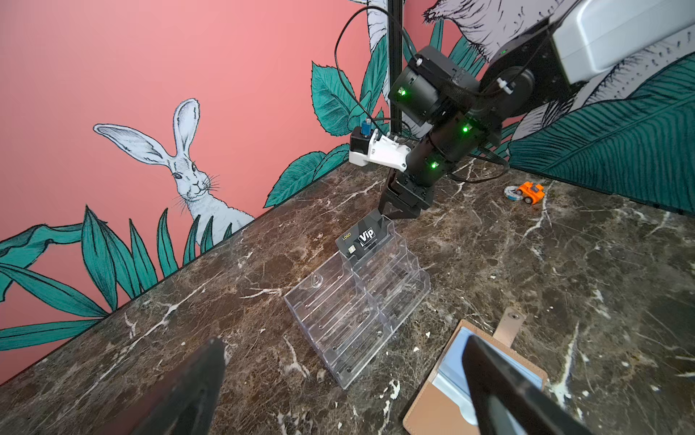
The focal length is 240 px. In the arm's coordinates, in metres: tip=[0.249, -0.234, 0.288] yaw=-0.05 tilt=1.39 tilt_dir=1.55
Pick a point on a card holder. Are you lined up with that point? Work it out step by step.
Card holder: pixel (444, 406)
Going straight down, the gripper lands: below the picture
Gap right in the picture ≈ 0.081 m
Gap up in the picture ≈ 0.052 m
Picture right, in the arm's axes = (cos(yaw), sin(yaw)) = (cos(-0.05), sin(-0.05)) = (0.999, -0.050)
Picture up, in the arm's axes = (-sin(yaw), cos(yaw)) = (0.050, 0.999)
Move = gap right × picture right + gap up × picture up = 0.081 × (0.999, -0.050) + 0.052 × (0.050, 0.999) = (0.084, 0.048) m
Target = tip + move = (0.249, -0.234) + (0.084, 0.048) = (0.333, -0.186) m
Length of the move = √(0.084² + 0.048²) = 0.097 m
Lined up (within 0.02 m)? 0.097 ≥ 0.02, so no
